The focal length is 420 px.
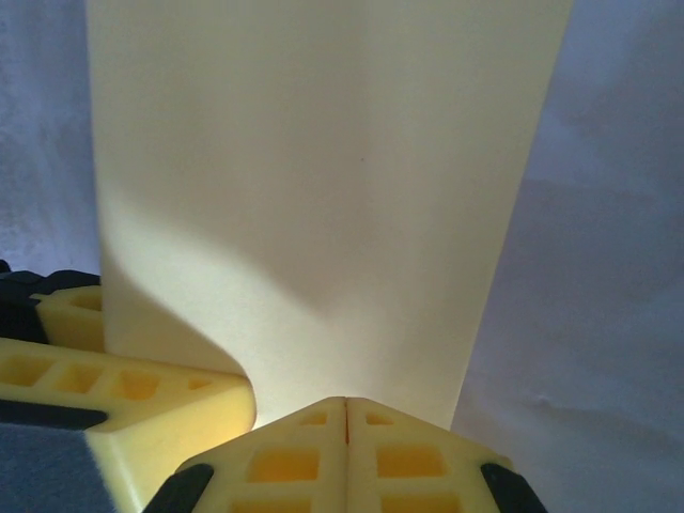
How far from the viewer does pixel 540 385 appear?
0.07 metres

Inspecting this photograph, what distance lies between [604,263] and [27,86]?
0.26m

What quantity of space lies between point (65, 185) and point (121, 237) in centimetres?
13.4

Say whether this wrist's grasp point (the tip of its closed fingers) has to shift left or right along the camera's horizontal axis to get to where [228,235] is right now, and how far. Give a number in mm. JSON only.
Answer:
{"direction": "left", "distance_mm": 29}

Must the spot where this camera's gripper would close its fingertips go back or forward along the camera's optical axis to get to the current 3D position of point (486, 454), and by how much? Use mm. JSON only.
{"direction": "back", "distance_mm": 28}

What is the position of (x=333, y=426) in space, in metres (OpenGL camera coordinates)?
(-0.001, -0.030, -0.076)

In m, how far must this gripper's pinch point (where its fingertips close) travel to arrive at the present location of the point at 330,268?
0.03

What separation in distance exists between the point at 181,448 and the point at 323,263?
0.176ft

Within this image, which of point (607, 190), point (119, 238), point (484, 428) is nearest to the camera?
point (607, 190)

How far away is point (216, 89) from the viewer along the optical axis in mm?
96

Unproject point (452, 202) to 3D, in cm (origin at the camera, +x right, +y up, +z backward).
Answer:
(2.0, 1.1, -7.7)

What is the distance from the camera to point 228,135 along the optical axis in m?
0.10

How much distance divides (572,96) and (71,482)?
0.12 m

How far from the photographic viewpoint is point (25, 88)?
0.704ft

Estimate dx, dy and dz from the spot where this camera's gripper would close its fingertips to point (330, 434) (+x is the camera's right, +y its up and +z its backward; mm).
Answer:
(-3, 5, 20)

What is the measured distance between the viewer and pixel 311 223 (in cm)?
9.5

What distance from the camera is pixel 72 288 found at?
129 millimetres

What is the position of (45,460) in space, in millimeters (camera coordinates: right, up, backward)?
(-58, -39, -82)

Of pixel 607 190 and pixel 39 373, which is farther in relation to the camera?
pixel 39 373

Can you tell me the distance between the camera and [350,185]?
89mm

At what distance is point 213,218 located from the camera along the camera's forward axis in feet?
0.34

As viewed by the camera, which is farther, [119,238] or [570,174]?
[119,238]

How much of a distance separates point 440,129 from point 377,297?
0.04 m

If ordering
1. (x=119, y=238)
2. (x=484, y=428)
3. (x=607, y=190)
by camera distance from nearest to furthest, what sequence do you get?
(x=607, y=190) → (x=484, y=428) → (x=119, y=238)

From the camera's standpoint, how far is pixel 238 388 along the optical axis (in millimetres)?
108
